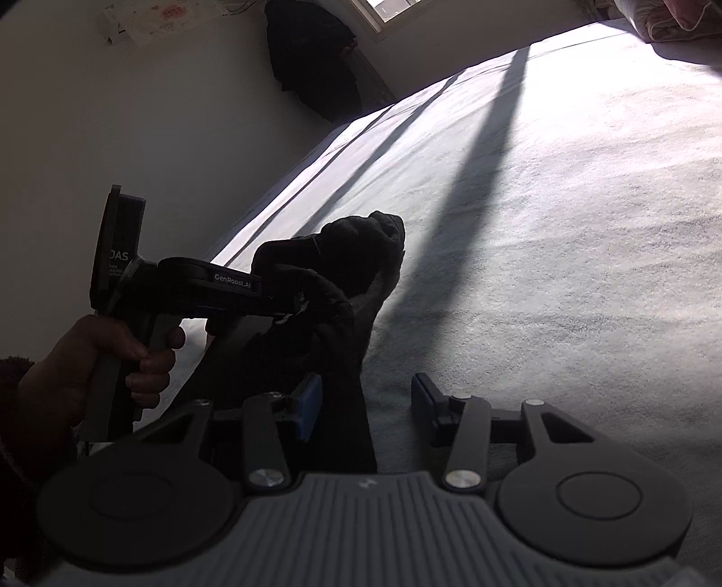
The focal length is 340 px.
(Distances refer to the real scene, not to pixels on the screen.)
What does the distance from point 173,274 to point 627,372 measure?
10.19 inches

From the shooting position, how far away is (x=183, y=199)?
1639 mm

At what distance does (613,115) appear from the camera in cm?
22.4

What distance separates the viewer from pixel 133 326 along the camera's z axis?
8.08 inches

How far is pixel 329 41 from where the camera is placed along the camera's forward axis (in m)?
1.791

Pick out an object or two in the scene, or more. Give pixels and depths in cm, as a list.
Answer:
- dark coat (312, 59): 184.4 cm
- black garment (357, 258): 26.0 cm

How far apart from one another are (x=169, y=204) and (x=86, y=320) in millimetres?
1751

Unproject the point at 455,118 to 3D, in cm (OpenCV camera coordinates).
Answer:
(16.1, -32.5, 52.5)

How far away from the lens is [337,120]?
6.999ft

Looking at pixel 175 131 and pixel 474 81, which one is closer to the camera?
pixel 474 81

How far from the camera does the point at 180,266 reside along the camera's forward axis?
0.202m

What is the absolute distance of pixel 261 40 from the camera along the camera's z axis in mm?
1882

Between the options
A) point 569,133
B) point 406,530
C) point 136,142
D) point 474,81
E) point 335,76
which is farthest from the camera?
point 335,76

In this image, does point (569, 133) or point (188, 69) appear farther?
point (188, 69)

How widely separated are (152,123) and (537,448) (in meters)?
2.162

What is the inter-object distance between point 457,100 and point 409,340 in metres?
0.663

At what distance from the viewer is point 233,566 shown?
0.111ft

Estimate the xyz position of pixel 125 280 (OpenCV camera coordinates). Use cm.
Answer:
(-16.6, -1.4, 18.9)
